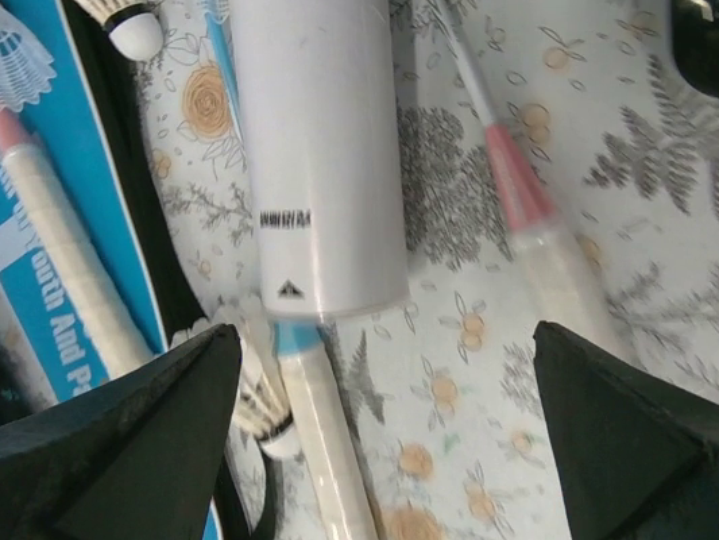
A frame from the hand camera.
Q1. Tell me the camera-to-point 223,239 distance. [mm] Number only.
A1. 335

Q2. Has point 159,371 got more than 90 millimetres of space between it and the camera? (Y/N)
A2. Y

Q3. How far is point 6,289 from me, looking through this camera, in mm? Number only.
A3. 418

